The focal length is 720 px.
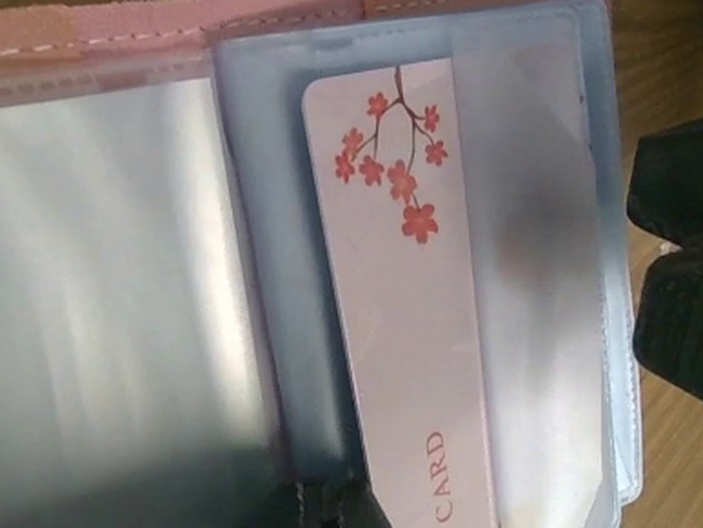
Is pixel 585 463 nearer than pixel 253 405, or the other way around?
pixel 253 405

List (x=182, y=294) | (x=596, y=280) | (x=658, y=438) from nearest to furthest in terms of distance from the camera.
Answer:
(x=182, y=294), (x=596, y=280), (x=658, y=438)

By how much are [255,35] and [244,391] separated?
1.67 inches

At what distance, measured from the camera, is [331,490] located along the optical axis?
3.46 inches

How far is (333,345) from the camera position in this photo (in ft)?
0.295

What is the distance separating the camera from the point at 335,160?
3.41 inches

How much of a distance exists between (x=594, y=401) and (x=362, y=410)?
52 millimetres

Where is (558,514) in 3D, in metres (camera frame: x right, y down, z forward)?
(0.035, 0.042, 0.121)

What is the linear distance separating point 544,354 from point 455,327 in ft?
0.071

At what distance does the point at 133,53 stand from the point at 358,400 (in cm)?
5.0

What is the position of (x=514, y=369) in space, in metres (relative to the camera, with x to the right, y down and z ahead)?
(0.025, 0.016, 0.111)

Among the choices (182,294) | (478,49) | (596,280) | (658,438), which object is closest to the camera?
(182,294)

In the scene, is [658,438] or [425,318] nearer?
[425,318]

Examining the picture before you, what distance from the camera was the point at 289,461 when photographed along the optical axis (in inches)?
3.59

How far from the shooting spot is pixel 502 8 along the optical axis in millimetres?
106

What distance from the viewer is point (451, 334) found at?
0.332 feet

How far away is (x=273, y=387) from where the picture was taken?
3.51 inches

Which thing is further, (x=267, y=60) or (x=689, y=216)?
(x=689, y=216)

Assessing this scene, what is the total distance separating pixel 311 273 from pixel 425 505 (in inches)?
1.56

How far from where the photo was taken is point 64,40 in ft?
0.231

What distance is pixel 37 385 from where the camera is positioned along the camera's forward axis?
0.228 feet

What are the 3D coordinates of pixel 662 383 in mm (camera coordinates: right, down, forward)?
(75, 29, 174)
